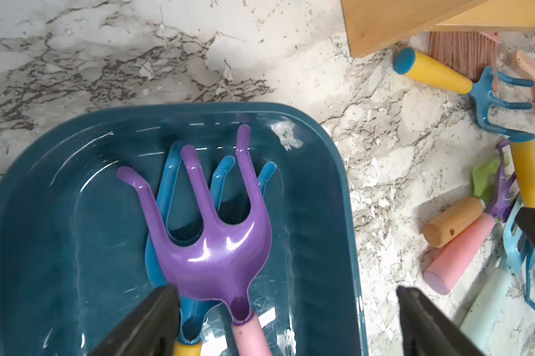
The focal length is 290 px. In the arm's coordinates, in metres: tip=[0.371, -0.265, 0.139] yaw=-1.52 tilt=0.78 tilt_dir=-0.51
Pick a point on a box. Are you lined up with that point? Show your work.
Box: at (19, 231)
Where the gripper would land if it went straight down: (215, 251)
Error right in the picture ~ -0.088 m
Error up in the picture ~ 0.018 m
Picture right, in the arm's axes = (cos(yaw), sin(yaw)) = (cos(-1.52), sin(-1.52)) = (0.051, -0.999)
Picture up, in the arm's axes = (-sin(yaw), cos(yaw)) = (0.999, 0.051)
Move = error right * picture right + error up * picture up = -0.088 * (0.051, -0.999) + 0.018 * (0.999, 0.051) = (0.013, 0.089) m
New position = tip + move = (0.371, -0.265) + (0.013, 0.089) = (0.384, -0.176) m
Length of the move = sqrt(0.013**2 + 0.089**2) = 0.090 m
Lined up (within 0.02 m)? 0.090 >= 0.02, so no
